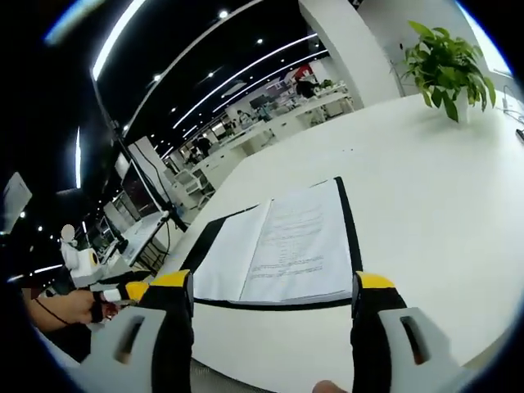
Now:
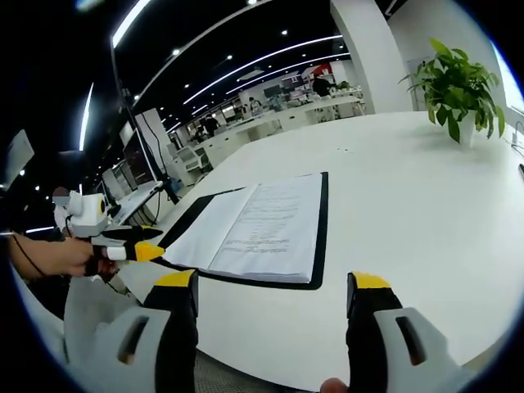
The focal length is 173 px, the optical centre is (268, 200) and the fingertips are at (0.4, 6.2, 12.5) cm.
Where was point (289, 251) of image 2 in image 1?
[325, 268]
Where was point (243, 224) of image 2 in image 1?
[267, 247]
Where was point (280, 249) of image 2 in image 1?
[315, 267]
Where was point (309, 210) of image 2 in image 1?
[334, 220]
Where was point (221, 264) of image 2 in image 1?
[254, 294]
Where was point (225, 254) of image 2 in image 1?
[256, 281]
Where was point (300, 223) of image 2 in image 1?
[329, 237]
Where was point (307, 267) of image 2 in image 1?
[348, 282]
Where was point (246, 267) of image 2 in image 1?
[284, 292]
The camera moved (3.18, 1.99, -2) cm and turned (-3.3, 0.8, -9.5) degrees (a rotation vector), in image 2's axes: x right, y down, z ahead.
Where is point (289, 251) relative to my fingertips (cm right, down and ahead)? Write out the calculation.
Same point in image 1: (325, 268)
Lens distortion: too large to triangulate
Depth by eye ≈ 25.4 cm
Right of the camera ≈ 3.2 cm
Down from the camera ≈ 7.8 cm
From the fingertips = (right, down, depth) − fingertips = (3.2, 7.8, 25.4) − (0.4, 6.2, 12.5) = (2.8, 1.6, 12.9) cm
Between the fingers? no
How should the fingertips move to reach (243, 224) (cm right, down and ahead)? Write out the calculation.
Same point in image 1: (267, 247)
Lens distortion: small
Corrected for the turn = (267, 247) rotated by (3.3, -0.8, 9.5) degrees = (258, 236)
Disparity in x = 258 − 243 = 15 px
Pixels from centre = 258 − 268 = -10 px
Depth = (focal length × move right − pixels from centre × move ahead) / disparity = (173 × 3.18 − (-10) × (-2)) / 15 = (550.14 − 20) / 15 = 530.14 / 15 = 35.3 cm
Right of the camera ≈ -5.1 cm
Down from the camera ≈ 5.1 cm
From the fingertips = (right, down, depth) − fingertips = (-5.1, 5.1, 35.3) − (0.4, 6.2, 12.5) = (-5.5, -1.1, 22.8) cm
Between the fingers? no
